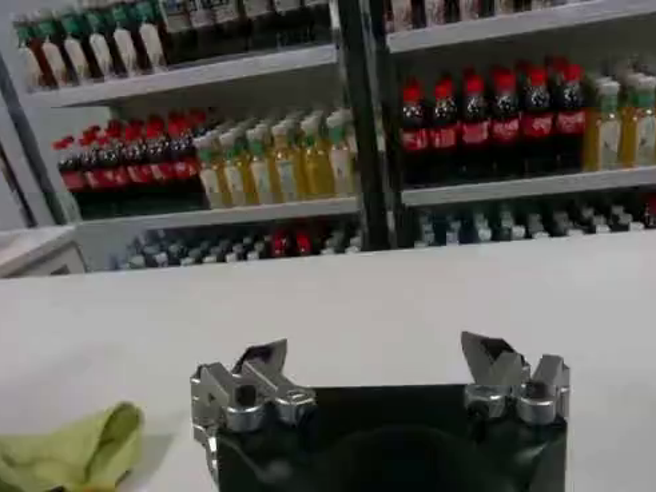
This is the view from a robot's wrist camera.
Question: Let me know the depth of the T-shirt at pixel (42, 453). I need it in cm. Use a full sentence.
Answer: The estimated depth of the T-shirt at pixel (42, 453) from the camera is 37.4 cm.

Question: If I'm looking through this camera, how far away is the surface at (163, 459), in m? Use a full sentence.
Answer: Looking through the camera, the surface at (163, 459) is about 0.345 m away.

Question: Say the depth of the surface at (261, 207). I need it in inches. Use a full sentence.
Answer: Looking through the camera, the surface at (261, 207) is about 46.7 in away.

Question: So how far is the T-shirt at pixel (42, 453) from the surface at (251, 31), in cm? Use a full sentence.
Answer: The estimated distance from the surface at (251, 31) to the T-shirt at pixel (42, 453) is 100.1 cm.

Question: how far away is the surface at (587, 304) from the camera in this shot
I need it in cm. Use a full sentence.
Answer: The surface at (587, 304) sits 42.3 cm from the camera.

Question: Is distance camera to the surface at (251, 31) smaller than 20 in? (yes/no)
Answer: No

